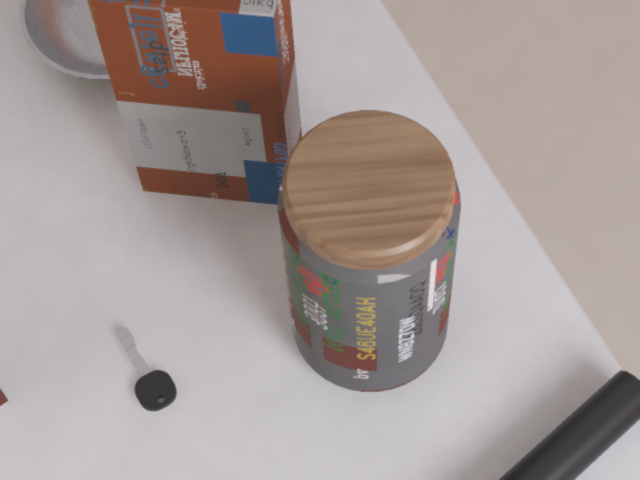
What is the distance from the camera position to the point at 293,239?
0.587 metres

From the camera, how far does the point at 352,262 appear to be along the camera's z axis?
569 mm

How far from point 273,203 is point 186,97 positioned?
10.4cm

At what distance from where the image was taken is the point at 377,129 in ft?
1.943

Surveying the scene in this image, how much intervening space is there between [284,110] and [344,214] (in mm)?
114

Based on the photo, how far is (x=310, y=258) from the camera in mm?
582

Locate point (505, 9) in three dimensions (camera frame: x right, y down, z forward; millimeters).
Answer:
(258, -321, 1843)

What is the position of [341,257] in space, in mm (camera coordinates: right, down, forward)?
(9, 7, 567)

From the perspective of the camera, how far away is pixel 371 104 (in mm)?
779

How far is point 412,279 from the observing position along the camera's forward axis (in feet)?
1.912

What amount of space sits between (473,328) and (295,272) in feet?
0.460

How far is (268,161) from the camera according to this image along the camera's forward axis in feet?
2.321

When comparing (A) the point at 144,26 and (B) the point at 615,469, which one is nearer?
(A) the point at 144,26

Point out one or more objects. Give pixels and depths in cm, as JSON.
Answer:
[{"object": "jar", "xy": [369, 248], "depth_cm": 56.3}]

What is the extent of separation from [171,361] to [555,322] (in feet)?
0.674

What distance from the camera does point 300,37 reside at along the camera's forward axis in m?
0.805

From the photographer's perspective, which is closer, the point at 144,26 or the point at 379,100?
the point at 144,26

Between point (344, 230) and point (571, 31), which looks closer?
point (344, 230)
